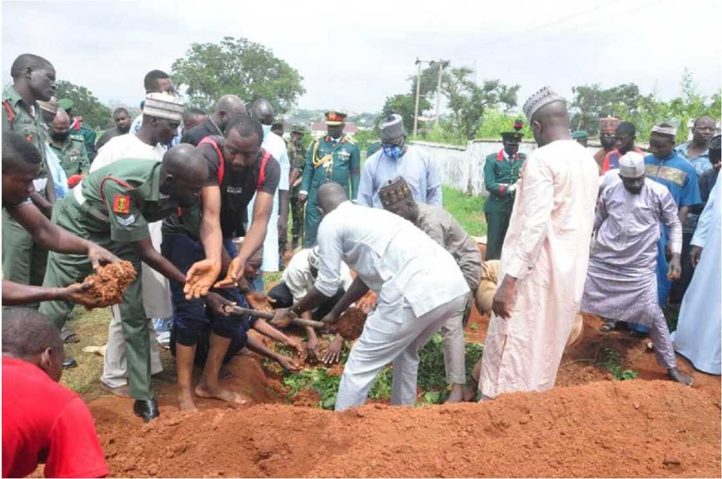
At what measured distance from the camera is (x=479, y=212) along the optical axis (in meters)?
14.4

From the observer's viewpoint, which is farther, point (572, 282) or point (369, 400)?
point (369, 400)

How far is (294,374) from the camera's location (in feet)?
15.8

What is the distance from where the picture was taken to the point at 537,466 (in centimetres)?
237

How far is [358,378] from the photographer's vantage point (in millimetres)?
3520

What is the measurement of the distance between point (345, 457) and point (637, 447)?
1.26m

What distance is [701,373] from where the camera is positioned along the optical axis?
514 centimetres

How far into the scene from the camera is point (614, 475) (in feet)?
7.59

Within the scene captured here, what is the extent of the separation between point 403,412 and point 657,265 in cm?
391

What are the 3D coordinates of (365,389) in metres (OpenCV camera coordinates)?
(0.03, 0.91, 3.55)

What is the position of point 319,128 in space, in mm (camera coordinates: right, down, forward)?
(-4526, -12069, 63438)

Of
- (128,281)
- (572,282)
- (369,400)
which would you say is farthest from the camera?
(369,400)

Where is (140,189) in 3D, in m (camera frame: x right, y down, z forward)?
(-1.25, -0.28, 3.29)

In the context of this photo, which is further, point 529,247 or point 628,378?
point 628,378

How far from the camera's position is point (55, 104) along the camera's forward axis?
7.34 meters

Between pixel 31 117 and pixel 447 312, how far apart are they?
340 cm

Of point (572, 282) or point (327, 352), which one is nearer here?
point (572, 282)

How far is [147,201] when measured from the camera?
11.1ft

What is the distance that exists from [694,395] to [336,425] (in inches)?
80.4

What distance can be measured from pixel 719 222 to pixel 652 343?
120cm

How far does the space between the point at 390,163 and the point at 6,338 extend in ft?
13.7

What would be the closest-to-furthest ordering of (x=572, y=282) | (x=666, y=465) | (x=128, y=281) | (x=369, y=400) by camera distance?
(x=666, y=465) → (x=128, y=281) → (x=572, y=282) → (x=369, y=400)

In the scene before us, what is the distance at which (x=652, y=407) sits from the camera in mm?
3062
